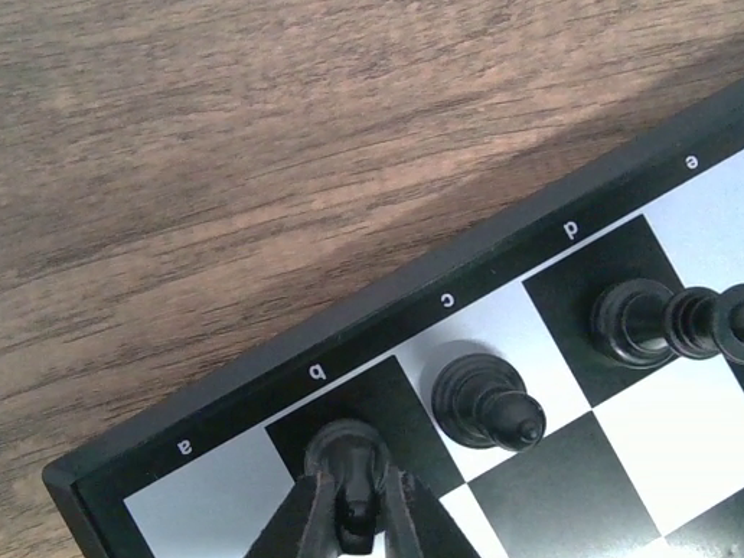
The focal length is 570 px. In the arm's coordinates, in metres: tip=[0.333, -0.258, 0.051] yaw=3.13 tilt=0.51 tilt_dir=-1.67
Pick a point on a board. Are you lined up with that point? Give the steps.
Board: pixel (655, 521)
Spot straight below the gripper: (361, 507)
Offset right in the image ≈ 0.065 m
Offset up in the image ≈ -0.012 m
Image right, in the arm's axes = (cos(yaw), sin(yaw)) = (cos(3.13), sin(3.13)) = (-1.000, 0.012)
Image up, in the arm's axes = (-sin(yaw), cos(yaw)) = (-0.012, -1.000)
Move = offset right * image right + offset up * image up = 0.065 * (-1.000, 0.012) + (-0.012) * (-0.012, -1.000) = (-0.065, 0.013) m
New position = tip + move = (0.333, -0.258) + (-0.065, 0.013) = (0.268, -0.245) m
Length of the move = sqrt((-0.065)^2 + 0.013^2) = 0.066 m
Lined up (within 0.02 m)? 0.066 >= 0.02, so no
